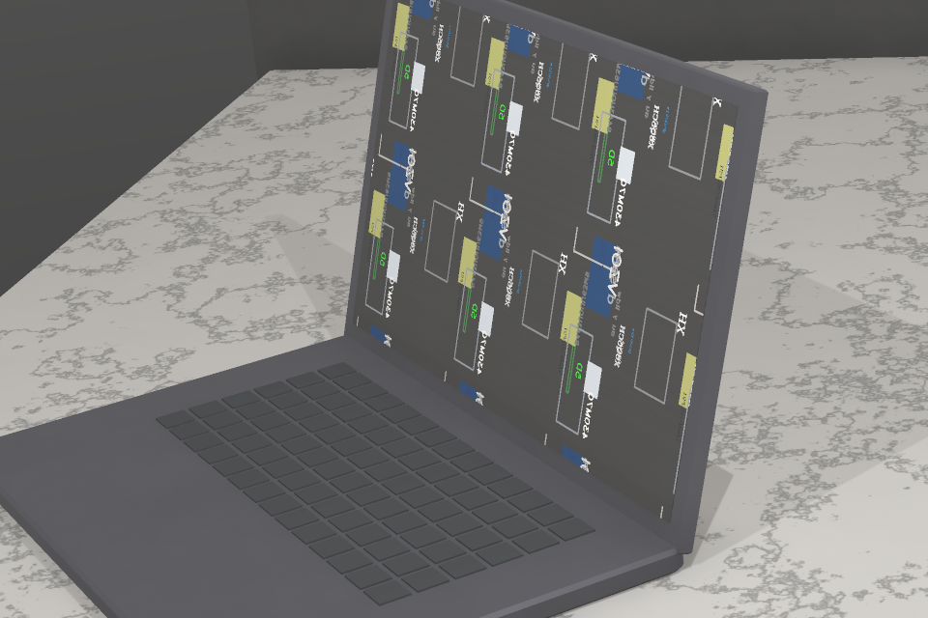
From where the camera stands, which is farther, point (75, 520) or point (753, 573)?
point (75, 520)

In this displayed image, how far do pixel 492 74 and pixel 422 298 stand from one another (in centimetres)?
13.4

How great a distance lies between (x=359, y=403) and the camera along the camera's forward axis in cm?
129.7

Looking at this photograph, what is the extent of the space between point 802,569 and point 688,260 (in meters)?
0.15

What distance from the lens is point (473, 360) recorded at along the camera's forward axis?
1.26 m

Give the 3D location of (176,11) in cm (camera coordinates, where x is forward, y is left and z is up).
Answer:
(532.3, 61.8, 64.1)

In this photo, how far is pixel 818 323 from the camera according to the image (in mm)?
1366

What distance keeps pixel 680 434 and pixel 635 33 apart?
32.16 inches

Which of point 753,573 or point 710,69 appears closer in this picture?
point 753,573

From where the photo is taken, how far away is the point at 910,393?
1266 millimetres

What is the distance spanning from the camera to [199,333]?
4.752 ft

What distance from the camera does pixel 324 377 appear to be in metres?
1.33

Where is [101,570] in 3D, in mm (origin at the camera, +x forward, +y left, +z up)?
(1146, 168, -121)

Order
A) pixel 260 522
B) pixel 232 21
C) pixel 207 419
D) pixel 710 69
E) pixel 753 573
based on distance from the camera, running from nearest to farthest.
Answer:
pixel 753 573, pixel 260 522, pixel 207 419, pixel 710 69, pixel 232 21

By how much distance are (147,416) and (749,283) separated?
1.186 feet

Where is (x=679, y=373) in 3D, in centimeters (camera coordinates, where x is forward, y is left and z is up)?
(110.4, -9.6, -2.9)

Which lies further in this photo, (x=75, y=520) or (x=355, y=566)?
(x=75, y=520)

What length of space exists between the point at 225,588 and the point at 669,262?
0.25 meters

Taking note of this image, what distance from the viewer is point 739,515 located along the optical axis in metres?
1.16

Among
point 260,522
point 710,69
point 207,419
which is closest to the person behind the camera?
point 260,522

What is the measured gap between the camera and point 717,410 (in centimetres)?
127.0

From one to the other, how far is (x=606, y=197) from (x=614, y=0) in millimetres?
739

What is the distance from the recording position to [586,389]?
3.841 ft
